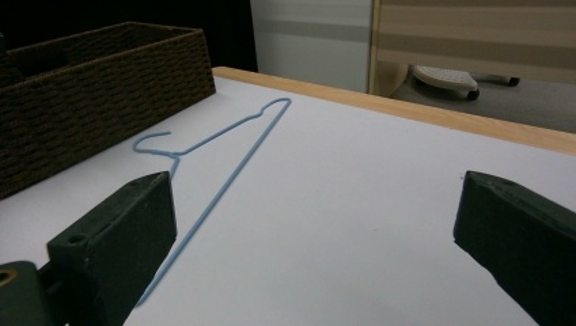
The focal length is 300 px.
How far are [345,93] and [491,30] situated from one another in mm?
994

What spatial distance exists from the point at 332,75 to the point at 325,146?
1.33m

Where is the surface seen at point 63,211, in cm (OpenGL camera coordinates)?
(-26.5, -5.7, -34.6)

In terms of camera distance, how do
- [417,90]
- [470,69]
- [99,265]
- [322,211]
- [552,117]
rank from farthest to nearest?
1. [417,90]
2. [552,117]
3. [470,69]
4. [322,211]
5. [99,265]

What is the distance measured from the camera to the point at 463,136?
0.39m

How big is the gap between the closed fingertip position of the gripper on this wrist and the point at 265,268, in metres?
0.17

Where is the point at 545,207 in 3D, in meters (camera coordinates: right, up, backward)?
(0.061, -0.011, -0.069)

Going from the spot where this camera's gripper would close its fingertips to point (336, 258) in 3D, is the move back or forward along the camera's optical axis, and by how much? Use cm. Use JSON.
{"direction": "forward", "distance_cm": 15.0}

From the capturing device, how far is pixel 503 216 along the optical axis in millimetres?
75

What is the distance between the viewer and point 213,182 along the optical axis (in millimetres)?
365

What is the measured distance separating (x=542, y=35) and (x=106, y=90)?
1.43 meters

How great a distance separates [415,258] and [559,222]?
0.688ft

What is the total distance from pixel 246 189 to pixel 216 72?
1.533 ft

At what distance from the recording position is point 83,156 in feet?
1.40

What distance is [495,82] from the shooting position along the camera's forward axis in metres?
1.85

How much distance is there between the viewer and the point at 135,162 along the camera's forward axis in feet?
1.37

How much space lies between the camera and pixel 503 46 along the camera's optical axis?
117.6 cm

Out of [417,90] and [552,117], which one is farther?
[417,90]

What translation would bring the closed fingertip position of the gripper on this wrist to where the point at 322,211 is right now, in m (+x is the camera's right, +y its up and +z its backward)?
(0.028, -0.044, -0.198)

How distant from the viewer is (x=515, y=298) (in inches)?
2.92

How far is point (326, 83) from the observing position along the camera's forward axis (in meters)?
1.69

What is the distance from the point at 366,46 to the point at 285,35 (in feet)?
1.55

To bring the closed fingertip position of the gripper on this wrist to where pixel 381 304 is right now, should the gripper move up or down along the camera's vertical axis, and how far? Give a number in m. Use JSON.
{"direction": "down", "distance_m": 0.103}

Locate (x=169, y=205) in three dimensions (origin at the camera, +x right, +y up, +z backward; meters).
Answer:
(-0.035, -0.013, -0.088)

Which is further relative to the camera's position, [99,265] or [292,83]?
[292,83]

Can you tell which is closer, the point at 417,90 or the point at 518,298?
the point at 518,298

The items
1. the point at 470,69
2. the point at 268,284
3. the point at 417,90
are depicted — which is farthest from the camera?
the point at 417,90
